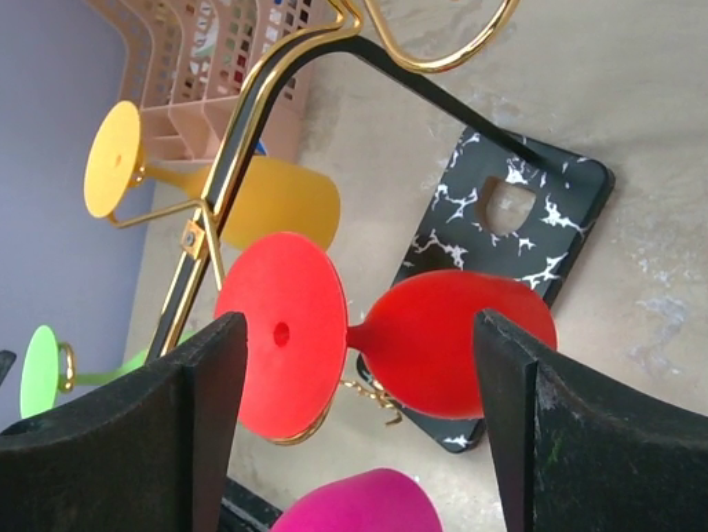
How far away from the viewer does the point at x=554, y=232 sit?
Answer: The depth is 41.7 centimeters.
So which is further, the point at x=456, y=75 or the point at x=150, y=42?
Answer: The point at x=150, y=42 is further away.
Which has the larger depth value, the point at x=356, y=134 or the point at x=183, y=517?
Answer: The point at x=356, y=134 lies farther out.
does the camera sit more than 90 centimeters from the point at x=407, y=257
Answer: no
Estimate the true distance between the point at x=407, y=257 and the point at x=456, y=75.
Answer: ~18.4 centimeters
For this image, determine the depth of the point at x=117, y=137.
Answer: Its depth is about 34.5 centimeters.
